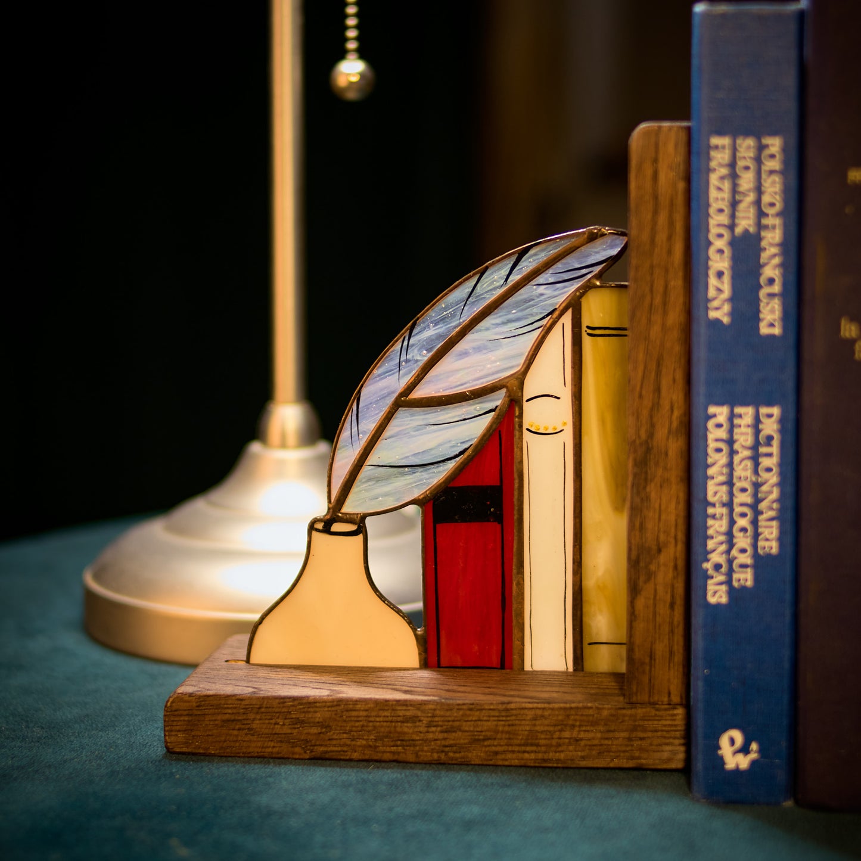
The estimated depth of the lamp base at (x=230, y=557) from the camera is 47.4 cm.
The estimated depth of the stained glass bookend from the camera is 40.2 cm.
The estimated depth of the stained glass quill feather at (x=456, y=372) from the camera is 40.1 cm.
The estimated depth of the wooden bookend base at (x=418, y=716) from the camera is 39.1 cm.
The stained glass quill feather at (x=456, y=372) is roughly 3.6 cm across.
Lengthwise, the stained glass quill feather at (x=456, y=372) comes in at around 10.7 cm.
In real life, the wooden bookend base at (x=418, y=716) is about 14.0 cm long.
